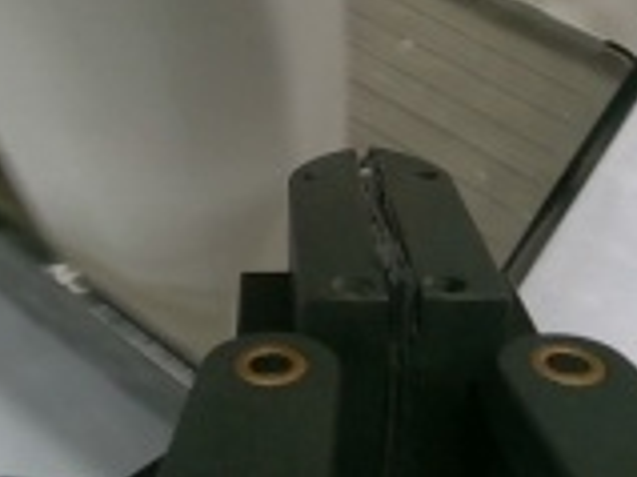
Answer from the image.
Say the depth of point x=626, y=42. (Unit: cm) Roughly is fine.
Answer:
23 centimeters.
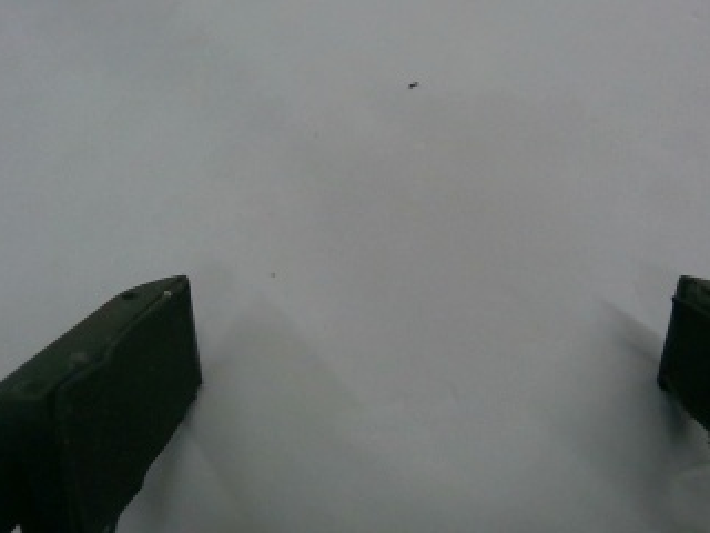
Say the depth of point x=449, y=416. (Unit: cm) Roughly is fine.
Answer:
9 centimeters.
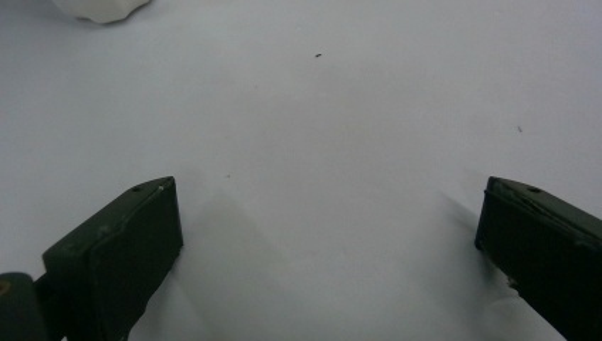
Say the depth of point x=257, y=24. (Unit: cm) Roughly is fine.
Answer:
14 centimeters.
